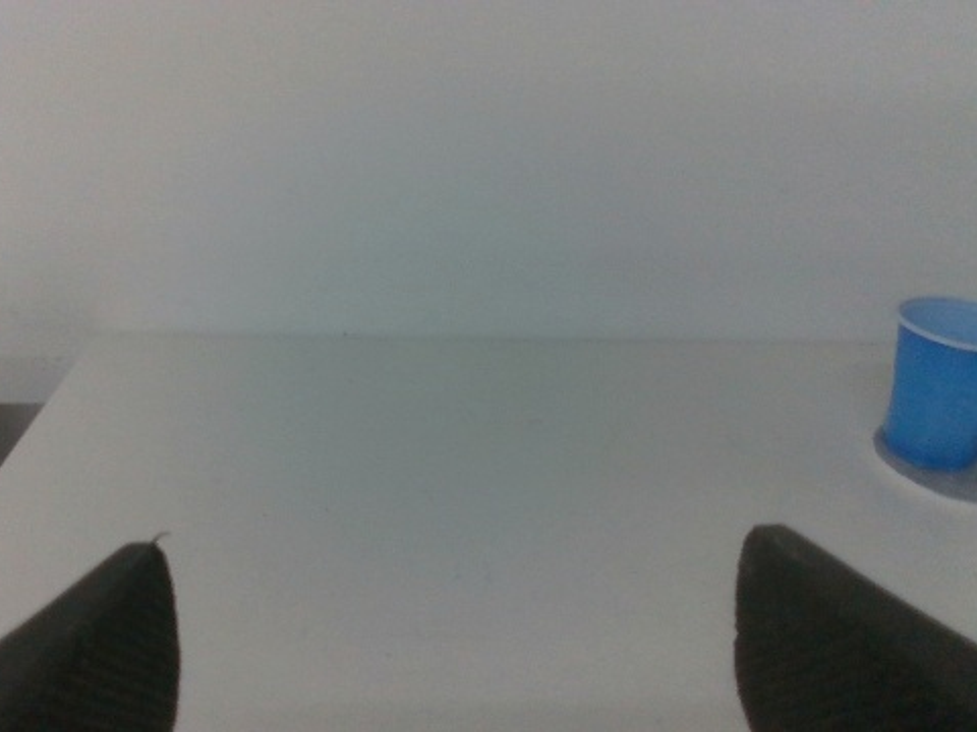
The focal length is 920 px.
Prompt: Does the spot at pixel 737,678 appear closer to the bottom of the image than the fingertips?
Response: yes

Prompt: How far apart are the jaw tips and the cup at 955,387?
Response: 43.9 cm

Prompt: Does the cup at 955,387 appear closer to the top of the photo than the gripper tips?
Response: yes

